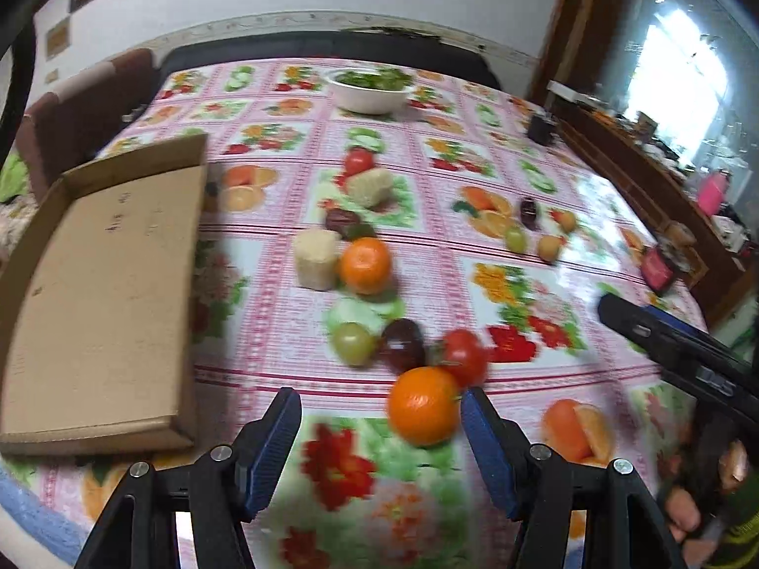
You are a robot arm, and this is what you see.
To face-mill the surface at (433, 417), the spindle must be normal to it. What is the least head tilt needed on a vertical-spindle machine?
~35 degrees
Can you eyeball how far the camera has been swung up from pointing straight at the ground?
~41 degrees
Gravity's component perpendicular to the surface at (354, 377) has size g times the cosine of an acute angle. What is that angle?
~0 degrees
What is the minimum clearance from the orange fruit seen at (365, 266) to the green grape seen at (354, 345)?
~27 millimetres
